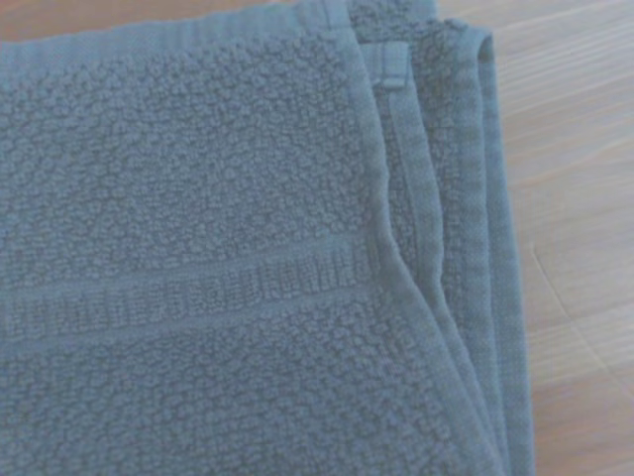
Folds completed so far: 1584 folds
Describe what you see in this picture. A folded blue-grey towel lies on a light wooden surface.
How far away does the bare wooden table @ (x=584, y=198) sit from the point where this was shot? 200 millimeters
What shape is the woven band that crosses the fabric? It is a long, narrow strip.
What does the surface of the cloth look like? It has a bumpy, looped texture.
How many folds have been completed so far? 1584 folds have been completed so far.
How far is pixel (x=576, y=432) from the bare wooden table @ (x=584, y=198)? 74 millimeters
